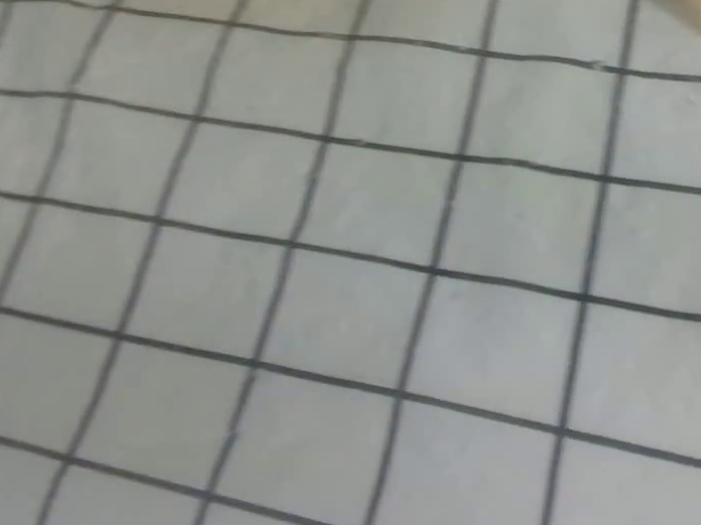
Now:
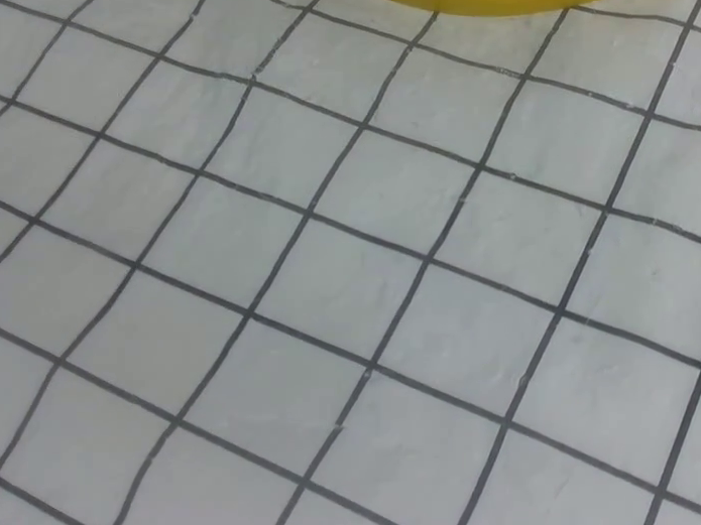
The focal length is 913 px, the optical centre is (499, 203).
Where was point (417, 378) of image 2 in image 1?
[303, 368]
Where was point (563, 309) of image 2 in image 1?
[436, 268]
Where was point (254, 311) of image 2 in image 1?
[124, 333]
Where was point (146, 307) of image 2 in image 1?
[14, 350]
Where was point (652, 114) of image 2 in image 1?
[486, 52]
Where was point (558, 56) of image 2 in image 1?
[381, 10]
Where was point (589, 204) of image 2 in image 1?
[441, 156]
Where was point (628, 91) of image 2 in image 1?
[458, 33]
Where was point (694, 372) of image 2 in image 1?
[573, 305]
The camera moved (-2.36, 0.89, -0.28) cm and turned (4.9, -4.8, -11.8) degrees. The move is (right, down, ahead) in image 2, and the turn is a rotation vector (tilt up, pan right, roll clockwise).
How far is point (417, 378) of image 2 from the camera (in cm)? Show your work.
Same point in image 1: (303, 368)
Lens distortion: small
Corrected for the turn = (303, 368) rotated by (-4.9, 4.8, 11.8) degrees = (341, 410)
Parallax in x = 341 - 417 = -76 px
Pixels from centre = 341 - 499 = -158 px
Depth = (focal length · move right - pixels from centre · move ahead) / parallax = (913 · (-2.36) - (-158) · (-0.28)) / (-76) = (-2154.68 - 44.24) / (-76) = -2198.92 / (-76) = 28.9 cm
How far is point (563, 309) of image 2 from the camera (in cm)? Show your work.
Same point in image 1: (436, 268)
Lens distortion: small
Corrected for the turn = (436, 268) rotated by (-4.9, 4.8, 11.8) degrees = (492, 340)
Parallax in x = 492 - 563 = -71 px
Pixels from centre = 492 - 499 = -7 px
Depth = (focal length · move right - pixels from centre · move ahead) / parallax = (913 · (-2.36) - (-7) · (-0.28)) / (-71) = (-2154.68 - 1.96) / (-71) = -2156.64 / (-71) = 30.4 cm
